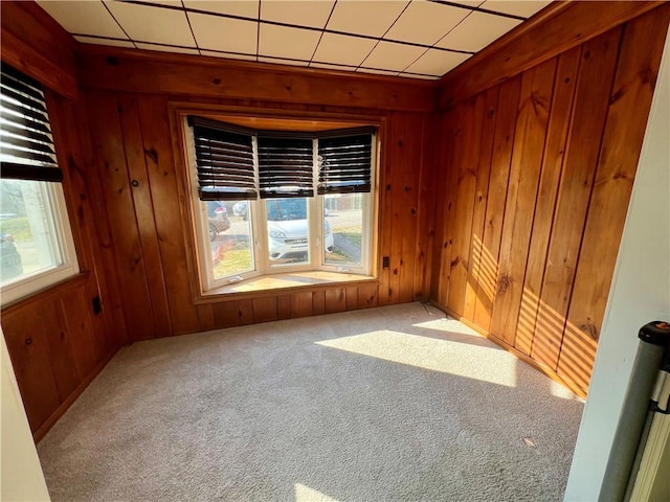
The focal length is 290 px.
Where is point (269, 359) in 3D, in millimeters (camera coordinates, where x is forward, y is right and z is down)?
(2070, -473, 783)

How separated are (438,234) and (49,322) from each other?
2.92m

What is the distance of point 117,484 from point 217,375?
2.36 ft

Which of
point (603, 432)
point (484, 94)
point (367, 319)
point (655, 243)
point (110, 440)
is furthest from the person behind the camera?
point (367, 319)

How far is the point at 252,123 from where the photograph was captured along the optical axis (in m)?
2.47

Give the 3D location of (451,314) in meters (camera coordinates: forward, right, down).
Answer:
(2.71, 1.10, 0.60)

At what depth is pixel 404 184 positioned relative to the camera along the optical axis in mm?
2736

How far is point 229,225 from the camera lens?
8.59 feet

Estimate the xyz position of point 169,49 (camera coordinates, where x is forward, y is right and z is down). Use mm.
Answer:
(1894, -1096, -1331)

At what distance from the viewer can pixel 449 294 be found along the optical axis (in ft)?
9.00

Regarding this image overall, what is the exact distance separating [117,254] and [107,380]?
34.7 inches

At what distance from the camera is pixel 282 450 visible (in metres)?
1.36

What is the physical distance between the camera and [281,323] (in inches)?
103

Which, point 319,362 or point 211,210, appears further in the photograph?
point 211,210

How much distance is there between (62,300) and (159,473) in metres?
1.14

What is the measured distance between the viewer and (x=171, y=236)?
7.39 feet

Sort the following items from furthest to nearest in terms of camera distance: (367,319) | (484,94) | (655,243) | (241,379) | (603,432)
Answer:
1. (367,319)
2. (484,94)
3. (241,379)
4. (603,432)
5. (655,243)

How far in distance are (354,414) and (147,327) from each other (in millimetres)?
1819

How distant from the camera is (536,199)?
186 centimetres

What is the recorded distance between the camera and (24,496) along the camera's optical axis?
2.18 feet

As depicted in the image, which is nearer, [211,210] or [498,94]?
[498,94]

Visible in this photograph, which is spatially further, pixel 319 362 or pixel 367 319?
pixel 367 319

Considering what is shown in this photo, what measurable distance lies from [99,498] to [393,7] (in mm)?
2619
